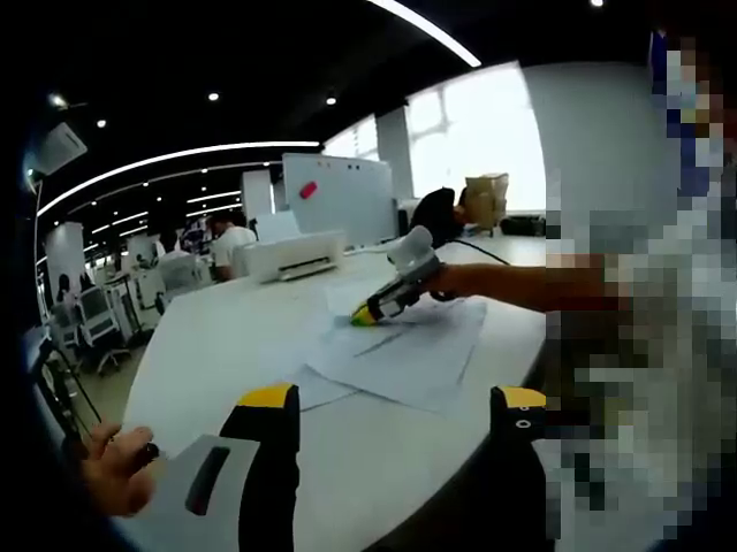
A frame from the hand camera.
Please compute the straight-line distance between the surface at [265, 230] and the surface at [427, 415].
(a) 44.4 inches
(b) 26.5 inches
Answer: (a) 44.4 inches
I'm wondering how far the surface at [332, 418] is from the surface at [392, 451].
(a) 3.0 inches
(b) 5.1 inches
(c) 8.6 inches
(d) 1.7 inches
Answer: (a) 3.0 inches
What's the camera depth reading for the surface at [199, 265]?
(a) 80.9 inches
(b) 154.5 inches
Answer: (a) 80.9 inches
